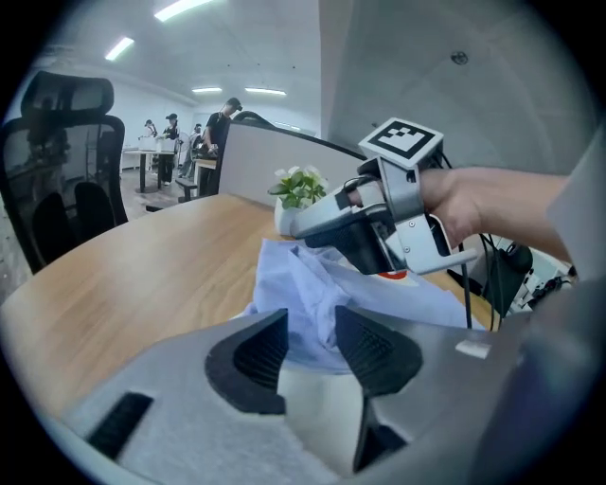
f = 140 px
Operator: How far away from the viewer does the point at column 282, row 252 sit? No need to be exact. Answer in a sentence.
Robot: The camera is 0.23 m from the point at column 282, row 252.
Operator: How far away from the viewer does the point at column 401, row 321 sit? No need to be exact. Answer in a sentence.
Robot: The camera is 0.06 m from the point at column 401, row 321.
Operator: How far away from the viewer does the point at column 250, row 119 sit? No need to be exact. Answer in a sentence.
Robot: The camera is 0.72 m from the point at column 250, row 119.
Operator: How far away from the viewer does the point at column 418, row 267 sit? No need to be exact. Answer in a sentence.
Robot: The camera is 0.10 m from the point at column 418, row 267.
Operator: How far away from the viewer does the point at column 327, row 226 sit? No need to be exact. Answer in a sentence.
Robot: The camera is 0.15 m from the point at column 327, row 226.
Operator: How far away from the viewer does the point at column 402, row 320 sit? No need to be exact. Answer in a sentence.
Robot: The camera is 0.06 m from the point at column 402, row 320.
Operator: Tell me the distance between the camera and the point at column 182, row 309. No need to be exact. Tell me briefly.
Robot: Approximately 0.10 m.
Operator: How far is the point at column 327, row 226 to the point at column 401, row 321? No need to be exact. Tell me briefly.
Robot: Just about 0.11 m.
